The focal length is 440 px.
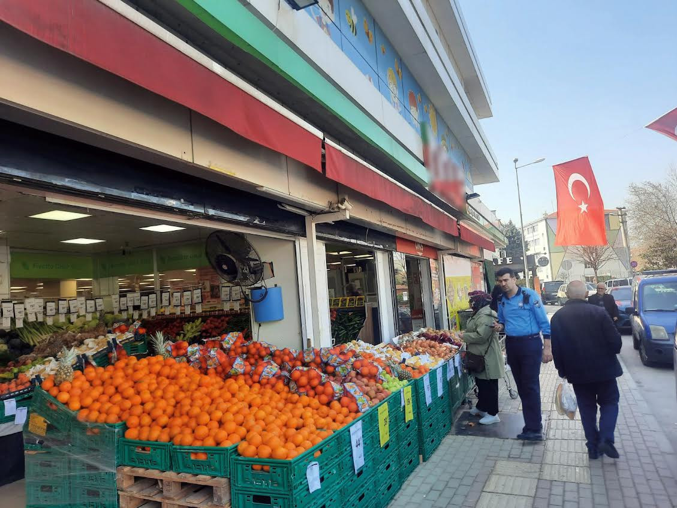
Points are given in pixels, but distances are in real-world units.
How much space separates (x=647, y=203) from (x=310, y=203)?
109 ft

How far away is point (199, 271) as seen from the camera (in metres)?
9.79

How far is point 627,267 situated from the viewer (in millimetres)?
47344

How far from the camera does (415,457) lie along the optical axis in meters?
4.79

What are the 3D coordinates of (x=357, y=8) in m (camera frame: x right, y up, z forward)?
(0.35, 4.45, 8.01)

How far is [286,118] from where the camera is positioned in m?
3.97

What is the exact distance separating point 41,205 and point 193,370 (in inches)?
117

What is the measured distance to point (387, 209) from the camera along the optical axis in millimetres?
8195

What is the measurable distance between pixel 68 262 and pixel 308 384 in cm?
817

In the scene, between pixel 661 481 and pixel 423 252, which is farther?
pixel 423 252

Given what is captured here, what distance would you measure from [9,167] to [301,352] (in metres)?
3.41

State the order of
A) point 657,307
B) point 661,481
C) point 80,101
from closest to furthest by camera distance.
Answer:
1. point 80,101
2. point 661,481
3. point 657,307

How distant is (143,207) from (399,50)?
8012 mm

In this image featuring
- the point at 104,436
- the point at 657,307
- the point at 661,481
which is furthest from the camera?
the point at 657,307

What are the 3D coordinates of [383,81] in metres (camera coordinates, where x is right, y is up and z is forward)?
(0.91, 3.51, 8.98)

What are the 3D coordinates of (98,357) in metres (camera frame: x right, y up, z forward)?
(-3.38, -1.46, 6.20)

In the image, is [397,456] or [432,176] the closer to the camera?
[397,456]

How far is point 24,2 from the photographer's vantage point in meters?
2.04

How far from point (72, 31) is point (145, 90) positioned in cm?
94

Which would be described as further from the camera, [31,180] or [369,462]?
[369,462]

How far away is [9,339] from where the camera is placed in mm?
7180

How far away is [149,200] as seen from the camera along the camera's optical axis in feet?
12.4

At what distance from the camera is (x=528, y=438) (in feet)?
17.6
